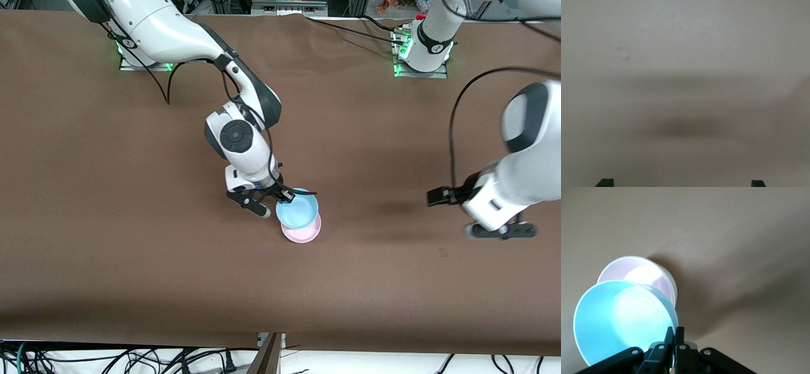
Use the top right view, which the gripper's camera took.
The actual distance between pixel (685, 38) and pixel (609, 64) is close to 15.1cm.
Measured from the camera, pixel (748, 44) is 43.4cm away.
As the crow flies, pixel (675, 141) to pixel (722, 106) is 12.2cm.
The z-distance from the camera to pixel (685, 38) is 43.2cm.
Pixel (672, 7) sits 42.0cm from the camera.
